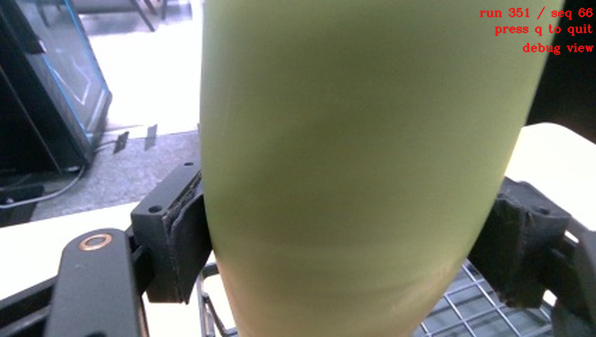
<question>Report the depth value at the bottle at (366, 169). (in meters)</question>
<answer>0.05 m</answer>
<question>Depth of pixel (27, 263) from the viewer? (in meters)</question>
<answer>0.28 m</answer>
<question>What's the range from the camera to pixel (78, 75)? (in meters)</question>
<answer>1.37 m</answer>
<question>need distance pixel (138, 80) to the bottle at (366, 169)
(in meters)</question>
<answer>2.24 m</answer>
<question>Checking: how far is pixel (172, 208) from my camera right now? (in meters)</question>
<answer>0.07 m</answer>
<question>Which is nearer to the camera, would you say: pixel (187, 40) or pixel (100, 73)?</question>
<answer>pixel (100, 73)</answer>
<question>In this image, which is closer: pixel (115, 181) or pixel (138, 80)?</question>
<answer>pixel (115, 181)</answer>
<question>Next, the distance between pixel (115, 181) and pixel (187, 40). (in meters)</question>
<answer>1.67 m</answer>
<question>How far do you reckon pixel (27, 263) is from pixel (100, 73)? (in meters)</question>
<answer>1.65 m</answer>
